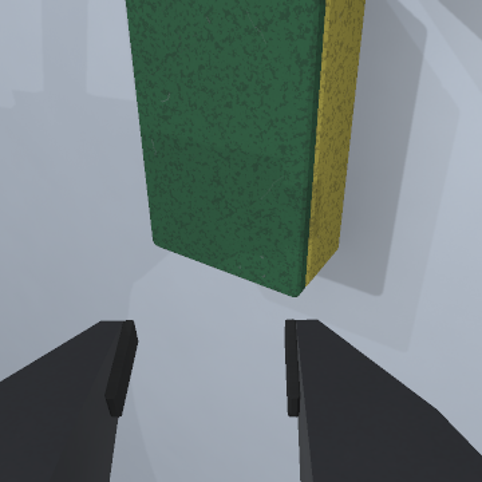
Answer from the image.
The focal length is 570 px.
Prompt: Does the spot at pixel (192, 141) lie left or right of the jaws? Tell me briefly.
Response: The spot at pixel (192, 141)? left.

Prompt: Does the spot at pixel (36, 267) lie left or right of the jaws? Tell me briefly.
Response: The spot at pixel (36, 267)? left.

Prompt: Relative to my fingertips, how far to the side is the sponge? Use m. Tell me briefly.
Response: Roughly 0.005 m right.

